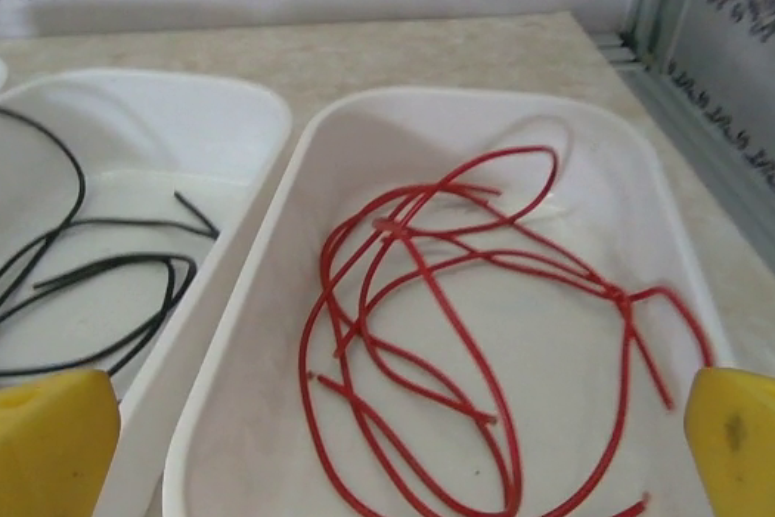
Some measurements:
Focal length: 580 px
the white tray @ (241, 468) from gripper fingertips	13.0 centimeters
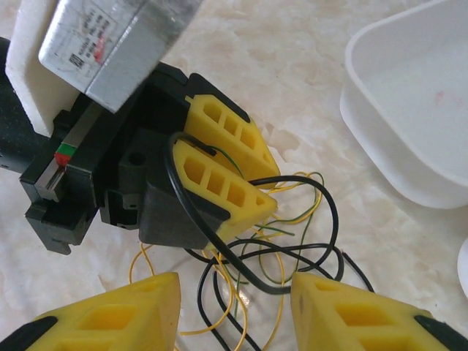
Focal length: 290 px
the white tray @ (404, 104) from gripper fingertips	26.5 centimeters
